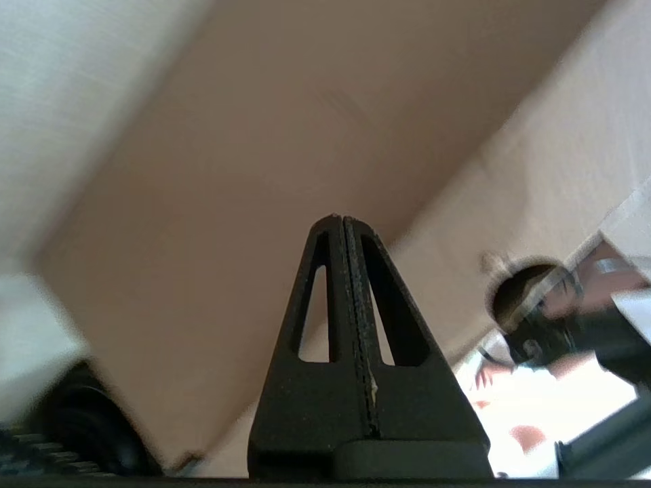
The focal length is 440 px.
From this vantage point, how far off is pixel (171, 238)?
Approximately 173 millimetres
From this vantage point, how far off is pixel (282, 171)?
Approximately 162 millimetres
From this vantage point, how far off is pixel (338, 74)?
Approximately 156 millimetres
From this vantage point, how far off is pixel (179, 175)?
Approximately 166 millimetres
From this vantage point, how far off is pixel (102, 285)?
Approximately 183 millimetres
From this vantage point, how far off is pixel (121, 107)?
Approximately 156 millimetres
